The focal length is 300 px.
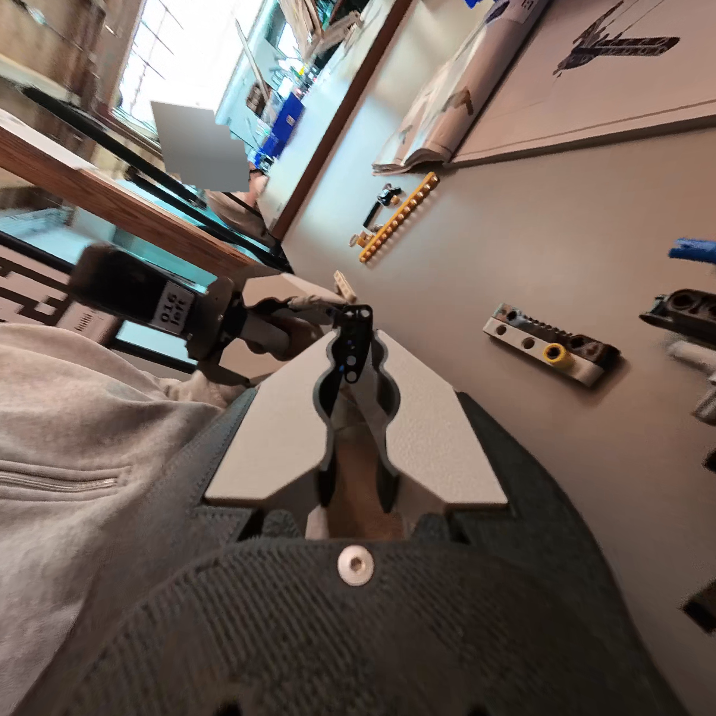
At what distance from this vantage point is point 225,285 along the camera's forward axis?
0.25m

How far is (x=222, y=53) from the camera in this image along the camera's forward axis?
467.1 cm

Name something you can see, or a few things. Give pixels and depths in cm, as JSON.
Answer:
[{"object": "yellow bush", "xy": [550, 350], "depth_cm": 11.5}]

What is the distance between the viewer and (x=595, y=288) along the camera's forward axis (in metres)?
0.12

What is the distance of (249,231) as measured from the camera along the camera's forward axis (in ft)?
6.90

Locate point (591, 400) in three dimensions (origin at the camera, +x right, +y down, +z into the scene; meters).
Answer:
(0.086, 0.016, 0.110)

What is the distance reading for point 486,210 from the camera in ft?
0.64

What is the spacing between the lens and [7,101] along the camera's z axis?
3.57 m

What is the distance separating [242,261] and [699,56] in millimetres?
1977

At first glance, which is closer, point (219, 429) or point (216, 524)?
point (216, 524)

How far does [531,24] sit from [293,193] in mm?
605

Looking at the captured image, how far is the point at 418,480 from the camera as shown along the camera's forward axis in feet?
0.22

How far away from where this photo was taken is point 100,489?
0.21 m

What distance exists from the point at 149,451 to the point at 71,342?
6.36 inches

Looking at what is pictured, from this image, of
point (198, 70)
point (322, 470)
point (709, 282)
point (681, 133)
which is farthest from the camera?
point (198, 70)

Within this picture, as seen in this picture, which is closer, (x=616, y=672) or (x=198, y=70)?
(x=616, y=672)

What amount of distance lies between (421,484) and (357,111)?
0.79 meters

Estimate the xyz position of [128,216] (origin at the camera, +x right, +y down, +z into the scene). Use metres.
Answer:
(-1.210, -0.748, 1.583)
